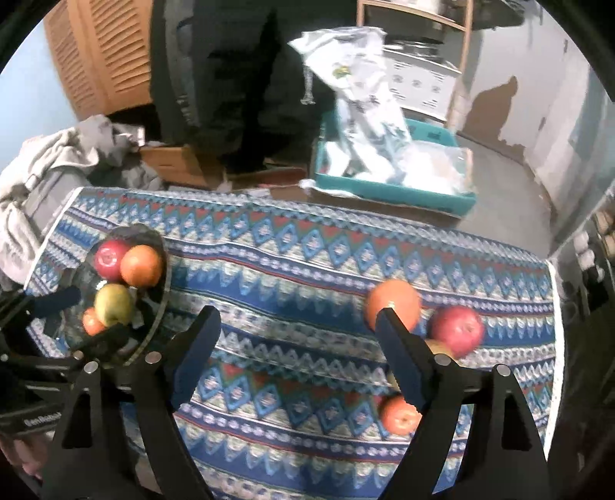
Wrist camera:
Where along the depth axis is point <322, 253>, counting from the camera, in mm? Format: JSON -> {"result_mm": 313}
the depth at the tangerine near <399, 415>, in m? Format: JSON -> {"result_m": 0.180}
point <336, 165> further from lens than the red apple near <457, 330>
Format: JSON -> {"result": true}
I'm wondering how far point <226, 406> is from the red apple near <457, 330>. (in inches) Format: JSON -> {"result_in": 10.5}
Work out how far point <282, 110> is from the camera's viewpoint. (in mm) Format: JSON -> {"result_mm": 500}
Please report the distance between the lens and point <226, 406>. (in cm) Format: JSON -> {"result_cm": 20.4}
